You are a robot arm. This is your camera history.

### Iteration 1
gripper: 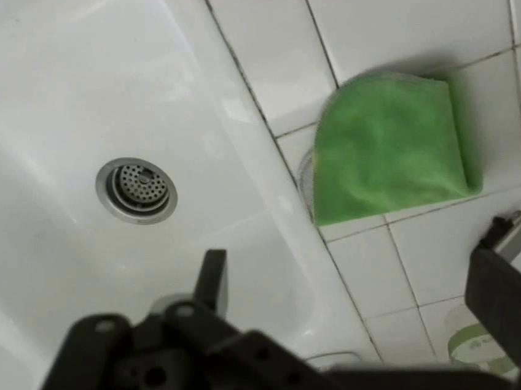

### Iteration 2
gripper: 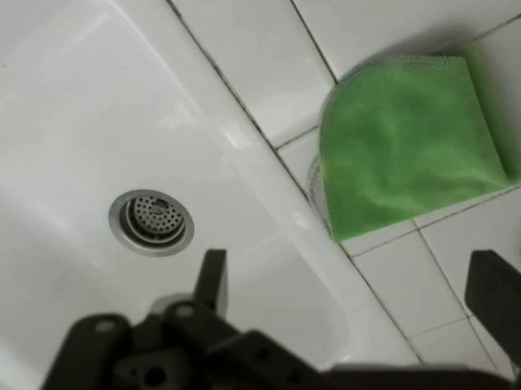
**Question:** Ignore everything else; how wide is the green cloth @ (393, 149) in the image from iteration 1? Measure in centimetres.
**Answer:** About 11.0 centimetres

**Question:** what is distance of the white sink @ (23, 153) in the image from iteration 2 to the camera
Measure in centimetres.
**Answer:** About 52.2 centimetres

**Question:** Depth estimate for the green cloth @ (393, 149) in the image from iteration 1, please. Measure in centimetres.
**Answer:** About 31.3 centimetres

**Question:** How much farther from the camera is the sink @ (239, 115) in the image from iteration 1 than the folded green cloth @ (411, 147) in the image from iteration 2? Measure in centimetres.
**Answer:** 5.5 centimetres

